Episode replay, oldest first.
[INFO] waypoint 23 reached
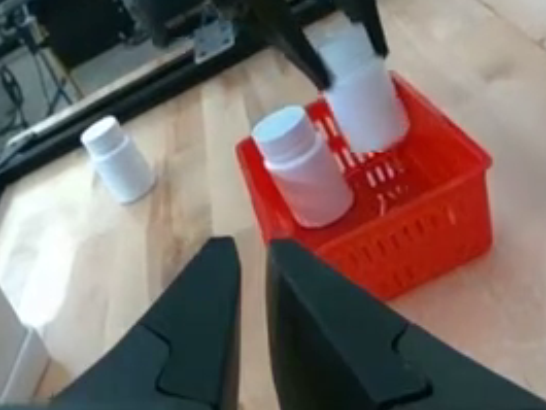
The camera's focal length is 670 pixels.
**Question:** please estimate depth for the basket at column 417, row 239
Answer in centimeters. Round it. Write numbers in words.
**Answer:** Thirty-five centimetres

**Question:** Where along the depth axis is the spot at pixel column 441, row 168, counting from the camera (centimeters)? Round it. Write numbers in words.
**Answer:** Forty centimetres

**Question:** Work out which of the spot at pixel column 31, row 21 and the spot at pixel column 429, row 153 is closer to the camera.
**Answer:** The spot at pixel column 429, row 153

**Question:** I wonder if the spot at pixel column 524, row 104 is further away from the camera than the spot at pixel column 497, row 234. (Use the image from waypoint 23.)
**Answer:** Yes

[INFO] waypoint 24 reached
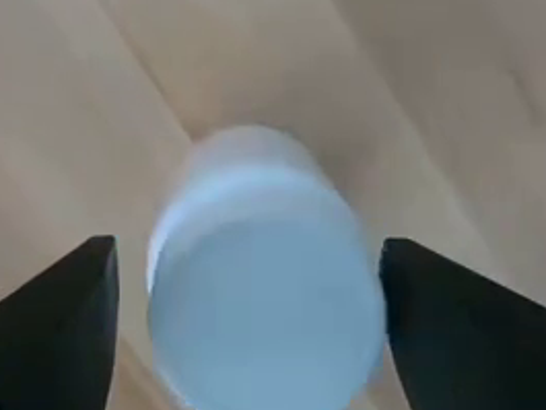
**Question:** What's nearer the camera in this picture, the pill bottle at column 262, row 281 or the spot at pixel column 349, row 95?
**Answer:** The pill bottle at column 262, row 281

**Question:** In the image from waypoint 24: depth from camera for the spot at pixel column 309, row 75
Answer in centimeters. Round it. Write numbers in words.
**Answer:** Seventeen centimetres

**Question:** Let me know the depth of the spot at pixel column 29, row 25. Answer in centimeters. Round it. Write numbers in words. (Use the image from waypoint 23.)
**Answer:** One hundred twenty centimetres

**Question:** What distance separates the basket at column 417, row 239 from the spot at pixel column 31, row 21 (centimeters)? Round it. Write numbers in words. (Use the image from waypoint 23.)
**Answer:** One hundred five centimetres

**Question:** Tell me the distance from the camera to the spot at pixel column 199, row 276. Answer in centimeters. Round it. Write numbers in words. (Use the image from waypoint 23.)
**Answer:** Nine centimetres

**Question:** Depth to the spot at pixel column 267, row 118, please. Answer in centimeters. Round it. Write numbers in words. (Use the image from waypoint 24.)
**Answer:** Seventeen centimetres

